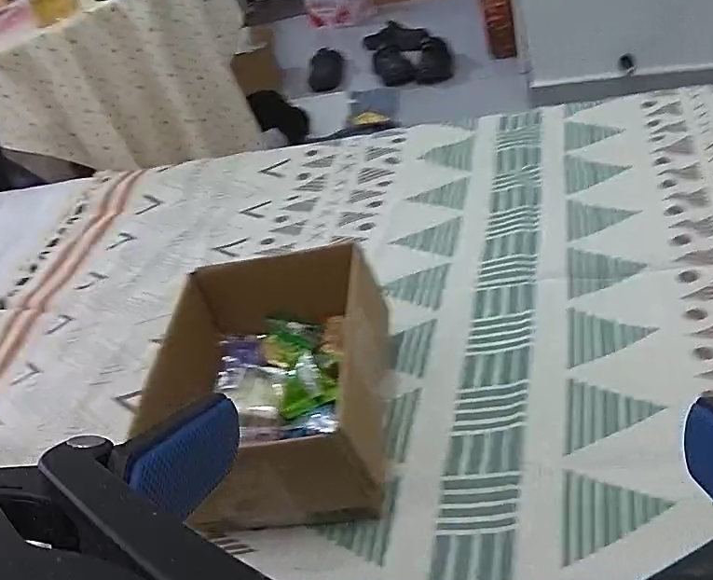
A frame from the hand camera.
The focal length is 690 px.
For this image, determine the depth of the point at (449, 35).
90.8 in
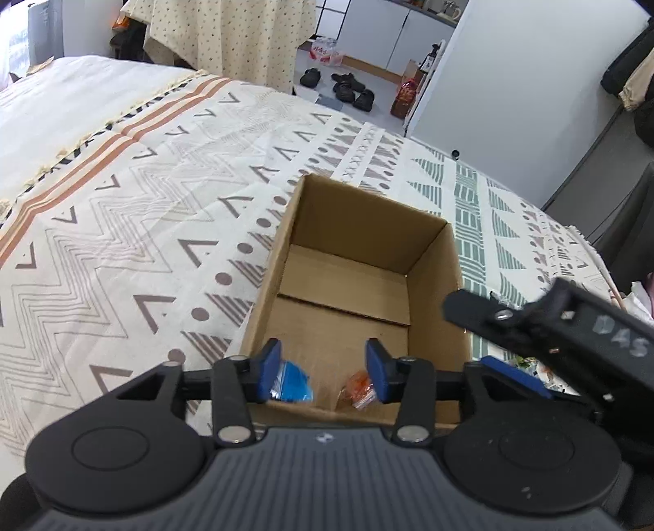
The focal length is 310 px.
For this image, determine the depth of the point at (418, 423).
2.5 in
